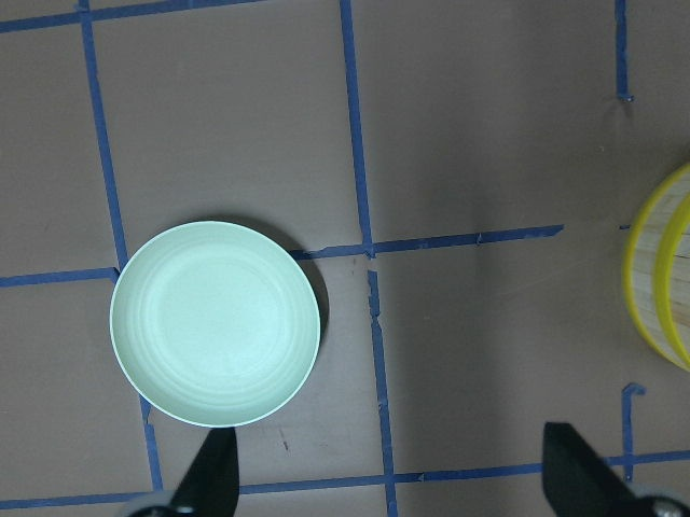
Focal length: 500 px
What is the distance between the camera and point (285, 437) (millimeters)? 517 mm
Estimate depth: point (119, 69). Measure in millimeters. 474 mm
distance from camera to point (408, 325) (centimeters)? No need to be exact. 50 cm
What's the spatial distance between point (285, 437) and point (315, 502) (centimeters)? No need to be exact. 8 cm
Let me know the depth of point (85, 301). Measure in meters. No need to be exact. 0.50 m
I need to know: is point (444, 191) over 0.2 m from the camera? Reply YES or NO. YES
